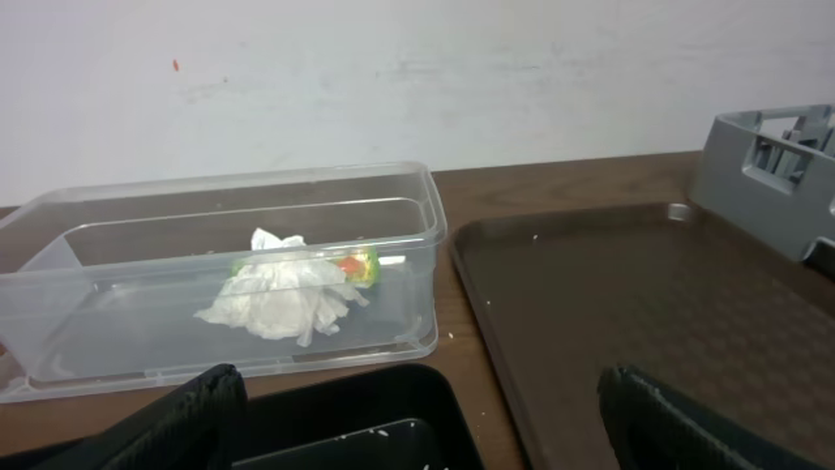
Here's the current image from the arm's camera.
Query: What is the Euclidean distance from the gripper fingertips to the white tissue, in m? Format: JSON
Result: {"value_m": 0.21}
